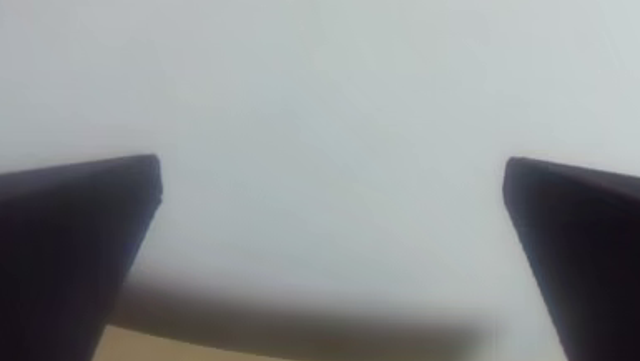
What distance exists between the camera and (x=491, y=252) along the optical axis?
0.57 m

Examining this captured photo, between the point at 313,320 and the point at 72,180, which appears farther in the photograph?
the point at 313,320

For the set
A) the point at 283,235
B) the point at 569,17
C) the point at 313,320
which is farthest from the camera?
the point at 313,320

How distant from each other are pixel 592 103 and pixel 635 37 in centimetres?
7.2

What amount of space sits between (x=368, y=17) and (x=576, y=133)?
22.8cm

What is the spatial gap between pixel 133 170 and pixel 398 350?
600 mm

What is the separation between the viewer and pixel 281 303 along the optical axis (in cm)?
59.9

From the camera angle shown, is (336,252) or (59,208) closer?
(59,208)

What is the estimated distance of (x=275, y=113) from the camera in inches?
18.48

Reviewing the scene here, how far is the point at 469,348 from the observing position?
660 mm

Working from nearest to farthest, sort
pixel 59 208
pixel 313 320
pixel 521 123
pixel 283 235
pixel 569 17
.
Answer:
pixel 59 208
pixel 569 17
pixel 521 123
pixel 283 235
pixel 313 320

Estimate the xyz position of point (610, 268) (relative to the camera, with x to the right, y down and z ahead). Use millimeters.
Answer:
(41, 15, 76)

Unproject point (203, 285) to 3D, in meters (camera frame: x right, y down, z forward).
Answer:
(-0.119, 0.113, 0.583)

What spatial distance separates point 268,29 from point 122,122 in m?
0.15

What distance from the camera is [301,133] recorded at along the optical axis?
480mm

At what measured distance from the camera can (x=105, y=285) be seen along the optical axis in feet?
0.31

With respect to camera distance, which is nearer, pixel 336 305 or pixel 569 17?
pixel 569 17

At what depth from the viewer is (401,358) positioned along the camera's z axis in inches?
26.09

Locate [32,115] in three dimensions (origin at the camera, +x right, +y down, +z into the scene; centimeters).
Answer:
(-25.9, -4.5, 47.0)

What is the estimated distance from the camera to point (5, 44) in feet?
1.41

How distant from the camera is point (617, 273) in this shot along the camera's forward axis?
0.243 feet

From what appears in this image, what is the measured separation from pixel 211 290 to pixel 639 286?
549 millimetres

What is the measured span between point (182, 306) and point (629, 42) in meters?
0.52
